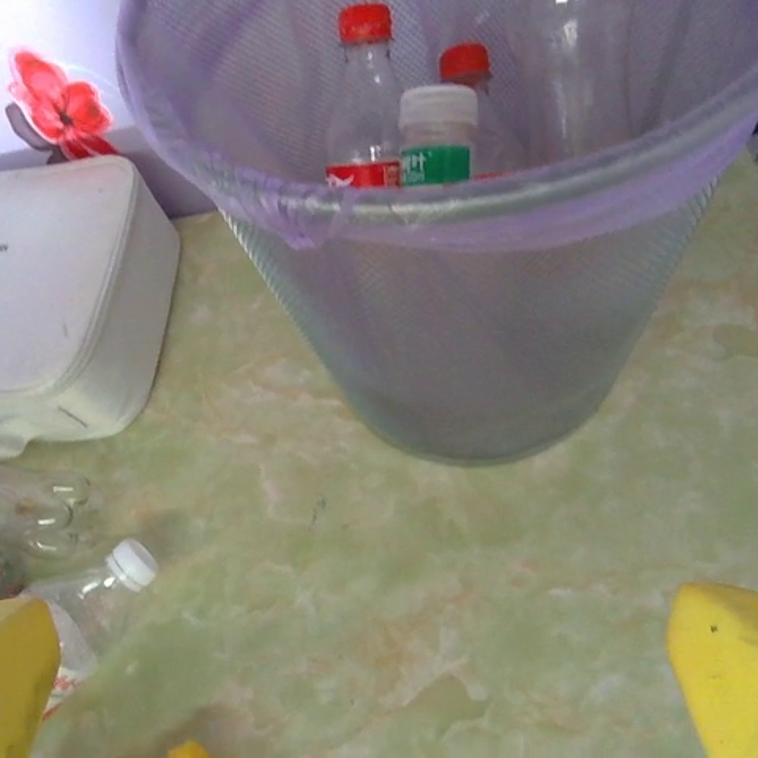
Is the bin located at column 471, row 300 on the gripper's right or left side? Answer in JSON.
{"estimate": "right"}
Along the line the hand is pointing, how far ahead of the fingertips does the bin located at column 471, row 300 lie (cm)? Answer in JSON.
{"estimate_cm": 15.1}
